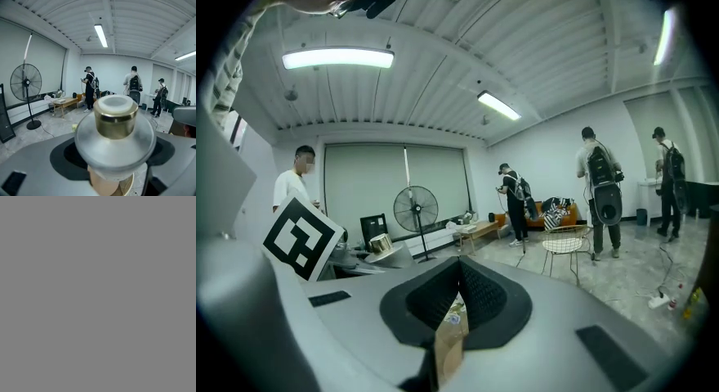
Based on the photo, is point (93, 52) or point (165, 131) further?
point (93, 52)

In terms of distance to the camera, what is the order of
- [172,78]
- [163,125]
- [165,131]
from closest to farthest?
[165,131] < [163,125] < [172,78]

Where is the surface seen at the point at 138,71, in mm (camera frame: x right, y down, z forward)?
(2008, -1394, 2849)

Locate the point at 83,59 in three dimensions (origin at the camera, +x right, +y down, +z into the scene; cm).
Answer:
(-84.2, -210.2, 351.5)

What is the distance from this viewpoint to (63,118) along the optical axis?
75.04 inches

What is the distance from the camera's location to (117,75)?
3.210 metres

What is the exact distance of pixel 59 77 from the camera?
282.6 cm

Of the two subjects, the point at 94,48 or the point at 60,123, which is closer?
the point at 60,123

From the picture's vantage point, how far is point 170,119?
165.9 centimetres

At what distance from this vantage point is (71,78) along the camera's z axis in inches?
125.84

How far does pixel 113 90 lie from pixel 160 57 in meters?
3.131

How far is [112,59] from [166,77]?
324.7 cm

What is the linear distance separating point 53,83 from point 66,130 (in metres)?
2.059

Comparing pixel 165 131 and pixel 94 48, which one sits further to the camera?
pixel 94 48

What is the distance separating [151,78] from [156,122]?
2310 mm

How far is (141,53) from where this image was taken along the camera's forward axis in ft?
8.141

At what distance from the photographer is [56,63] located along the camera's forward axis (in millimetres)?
2485

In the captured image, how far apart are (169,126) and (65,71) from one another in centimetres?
444.4

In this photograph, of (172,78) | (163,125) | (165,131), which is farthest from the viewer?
(172,78)

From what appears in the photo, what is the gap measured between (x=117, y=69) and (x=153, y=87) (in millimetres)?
2202

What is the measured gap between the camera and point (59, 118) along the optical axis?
1863 millimetres

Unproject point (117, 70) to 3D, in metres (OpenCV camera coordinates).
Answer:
(0.966, -1.403, 3.155)

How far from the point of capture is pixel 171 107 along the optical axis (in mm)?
2066
